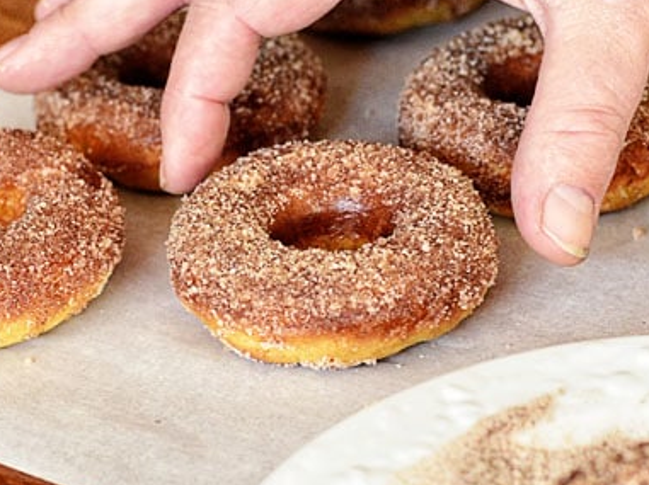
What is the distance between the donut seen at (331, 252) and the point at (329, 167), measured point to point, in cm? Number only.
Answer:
3.4
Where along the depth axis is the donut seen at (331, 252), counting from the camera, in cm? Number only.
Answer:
64.7
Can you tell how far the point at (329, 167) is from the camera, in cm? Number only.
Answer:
67.3
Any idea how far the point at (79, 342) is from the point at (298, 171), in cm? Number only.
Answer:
7.3
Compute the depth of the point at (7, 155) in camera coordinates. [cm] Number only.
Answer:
68.7
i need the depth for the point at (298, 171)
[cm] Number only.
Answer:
67.3
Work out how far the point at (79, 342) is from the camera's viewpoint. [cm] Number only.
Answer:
64.9
